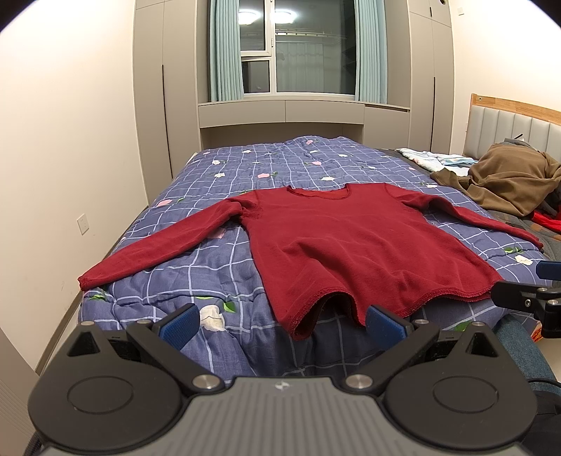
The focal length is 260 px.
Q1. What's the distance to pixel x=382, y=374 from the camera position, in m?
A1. About 0.062 metres

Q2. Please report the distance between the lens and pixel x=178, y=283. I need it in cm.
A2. About 34.3 centimetres

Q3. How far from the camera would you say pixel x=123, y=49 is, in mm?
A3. About 1273 millimetres

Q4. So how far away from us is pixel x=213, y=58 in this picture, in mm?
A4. About 1902 millimetres

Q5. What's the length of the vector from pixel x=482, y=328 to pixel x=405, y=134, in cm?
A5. About 245.6 centimetres

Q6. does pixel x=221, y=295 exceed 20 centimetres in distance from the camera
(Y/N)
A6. Y

